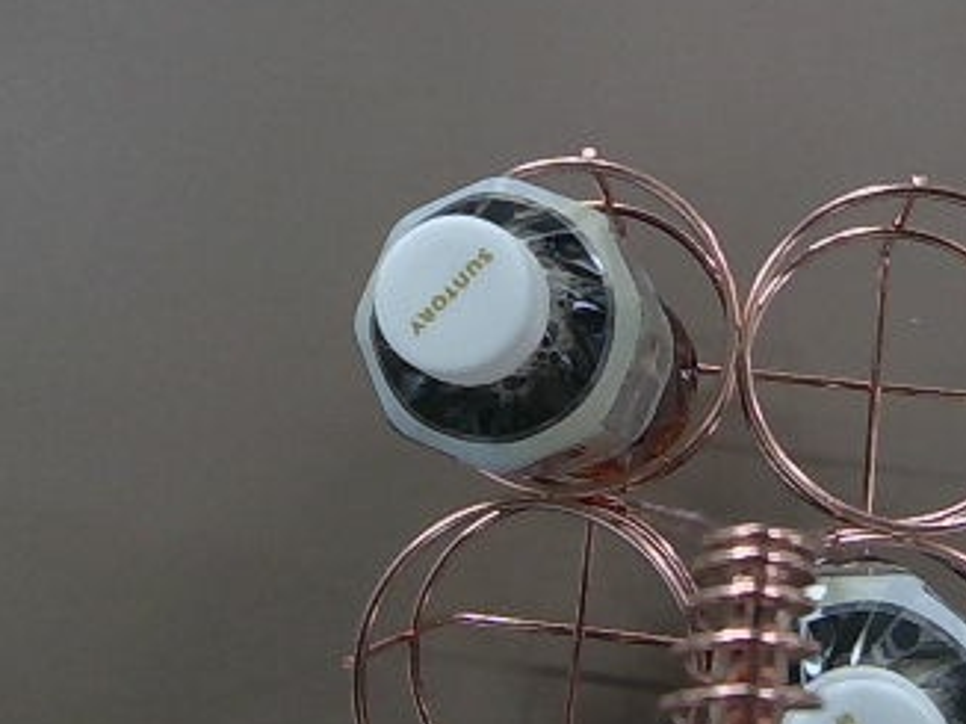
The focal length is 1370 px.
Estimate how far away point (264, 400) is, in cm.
49.8
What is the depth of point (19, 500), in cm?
48.7
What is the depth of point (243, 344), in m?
0.505
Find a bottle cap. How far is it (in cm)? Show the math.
Position in the image: (462, 294)
Edge pixels: (399, 238), (522, 361)
Span in the image = √((522 − 399)² + (361 − 238)²) = 174 px
True span ≈ 3.7 cm
Depth = focal length × true span / span in the image = 1370 × 3.7 / 174 = 29.1 cm
